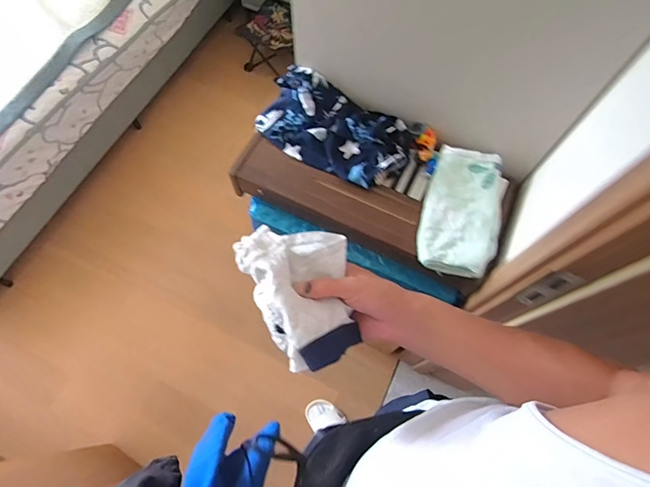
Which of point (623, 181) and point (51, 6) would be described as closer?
point (623, 181)

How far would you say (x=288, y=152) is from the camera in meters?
0.848

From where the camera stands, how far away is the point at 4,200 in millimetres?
1332

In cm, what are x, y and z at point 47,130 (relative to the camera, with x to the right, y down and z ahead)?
(-92.5, -37.7, 133.0)

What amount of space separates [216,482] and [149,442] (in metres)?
1.036

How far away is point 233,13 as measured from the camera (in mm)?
2004

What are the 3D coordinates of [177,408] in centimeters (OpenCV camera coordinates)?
(-51.6, 57.6, 139.0)

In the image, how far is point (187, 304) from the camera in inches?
60.45

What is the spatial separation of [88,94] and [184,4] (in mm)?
565

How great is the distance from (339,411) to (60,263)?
1252 millimetres

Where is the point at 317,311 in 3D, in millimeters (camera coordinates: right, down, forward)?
(-8, 74, 433)

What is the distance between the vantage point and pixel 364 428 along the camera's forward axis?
489 mm

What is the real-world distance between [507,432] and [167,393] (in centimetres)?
138.0

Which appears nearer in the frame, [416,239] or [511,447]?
[511,447]

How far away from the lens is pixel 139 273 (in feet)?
5.292

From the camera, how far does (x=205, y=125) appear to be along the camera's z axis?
5.836 ft

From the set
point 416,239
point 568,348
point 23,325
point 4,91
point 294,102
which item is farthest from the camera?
point 23,325

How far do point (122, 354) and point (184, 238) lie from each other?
0.496 metres

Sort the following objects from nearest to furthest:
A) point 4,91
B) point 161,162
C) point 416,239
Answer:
point 416,239 < point 4,91 < point 161,162

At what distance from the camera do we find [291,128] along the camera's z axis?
848 mm

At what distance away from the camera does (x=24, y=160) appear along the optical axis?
1.314m

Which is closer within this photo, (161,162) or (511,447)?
(511,447)

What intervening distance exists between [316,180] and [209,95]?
4.167 feet
